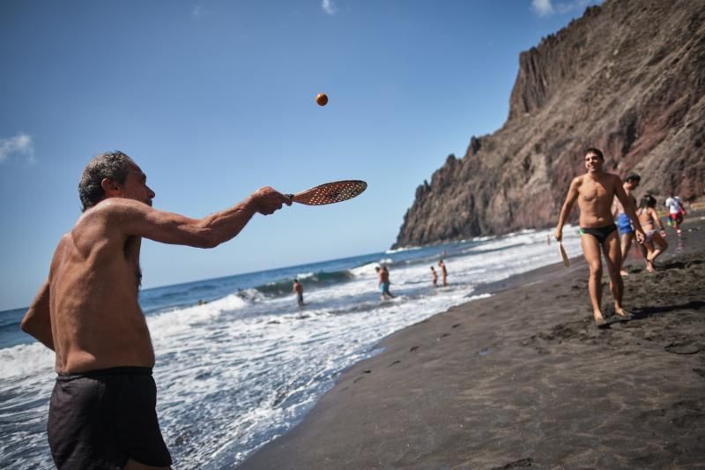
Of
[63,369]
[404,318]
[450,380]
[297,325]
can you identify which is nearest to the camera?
[63,369]

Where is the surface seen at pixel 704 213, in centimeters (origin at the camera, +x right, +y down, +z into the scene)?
(1931, -116, 2048)

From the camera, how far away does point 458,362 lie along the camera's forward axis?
4.43 meters

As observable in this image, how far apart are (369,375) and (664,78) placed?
45479 millimetres

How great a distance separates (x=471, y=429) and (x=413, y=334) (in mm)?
4508

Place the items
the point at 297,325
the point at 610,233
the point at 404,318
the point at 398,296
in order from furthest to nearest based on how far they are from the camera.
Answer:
the point at 398,296 > the point at 297,325 > the point at 404,318 > the point at 610,233

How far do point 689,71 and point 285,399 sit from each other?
4367 centimetres

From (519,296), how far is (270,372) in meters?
5.48

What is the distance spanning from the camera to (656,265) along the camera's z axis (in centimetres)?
753

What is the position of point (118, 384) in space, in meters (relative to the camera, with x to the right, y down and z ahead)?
(-0.99, 0.63, 1.58)

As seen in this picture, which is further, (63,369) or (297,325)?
(297,325)

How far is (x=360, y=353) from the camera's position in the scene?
6848 mm

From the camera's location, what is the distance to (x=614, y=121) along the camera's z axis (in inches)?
1658

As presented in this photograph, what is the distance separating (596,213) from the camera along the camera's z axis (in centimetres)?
480

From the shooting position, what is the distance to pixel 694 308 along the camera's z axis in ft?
13.9

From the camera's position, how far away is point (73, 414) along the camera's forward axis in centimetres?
151

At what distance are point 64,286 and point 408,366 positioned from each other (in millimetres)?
4084

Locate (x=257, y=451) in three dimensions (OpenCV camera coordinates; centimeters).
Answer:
(-89, 203, 349)

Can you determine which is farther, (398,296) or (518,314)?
(398,296)

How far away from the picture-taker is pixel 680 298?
189 inches

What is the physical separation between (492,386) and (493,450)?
113cm

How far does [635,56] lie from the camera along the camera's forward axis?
47.3m

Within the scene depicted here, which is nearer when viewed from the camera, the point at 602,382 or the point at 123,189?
the point at 123,189
